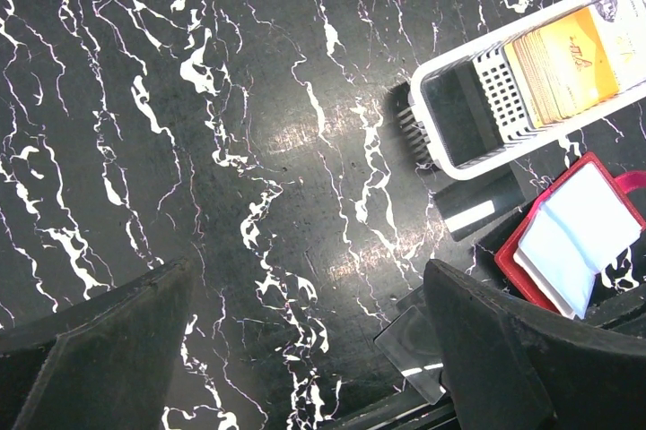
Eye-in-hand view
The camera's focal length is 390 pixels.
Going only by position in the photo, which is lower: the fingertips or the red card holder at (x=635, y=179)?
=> the fingertips
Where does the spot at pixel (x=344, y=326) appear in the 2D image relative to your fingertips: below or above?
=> below
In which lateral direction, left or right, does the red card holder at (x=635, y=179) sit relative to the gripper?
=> right
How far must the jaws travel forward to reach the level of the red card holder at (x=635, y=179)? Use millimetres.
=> 196
